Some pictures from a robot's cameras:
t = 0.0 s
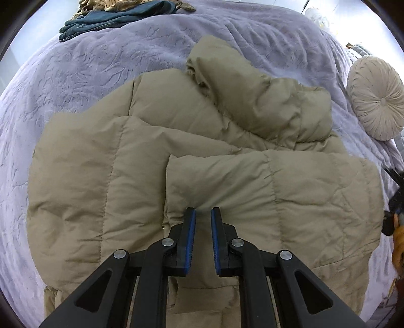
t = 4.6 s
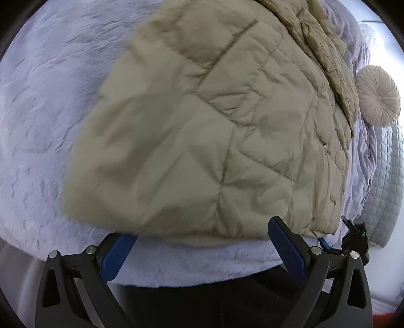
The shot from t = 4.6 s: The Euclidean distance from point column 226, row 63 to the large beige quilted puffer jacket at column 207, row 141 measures 0.065m.
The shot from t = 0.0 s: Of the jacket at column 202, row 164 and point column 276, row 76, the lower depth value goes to the jacket at column 202, row 164.
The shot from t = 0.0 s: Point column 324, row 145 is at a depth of 0.175m.
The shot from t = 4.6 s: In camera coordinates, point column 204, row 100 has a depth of 0.101m.
